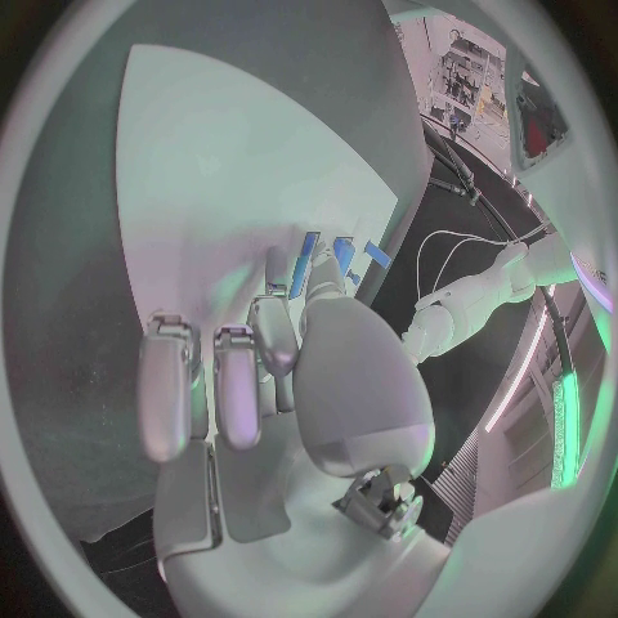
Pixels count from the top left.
Tell which is farther away: the surface at (207, 322) or the surface at (258, 182). the surface at (207, 322)
Can you tell me whether the surface at (182, 287) or the surface at (438, 340) is closer to the camera? the surface at (182, 287)
How far does the camera sit from the surface at (178, 237)? [inches] 2.8 inches
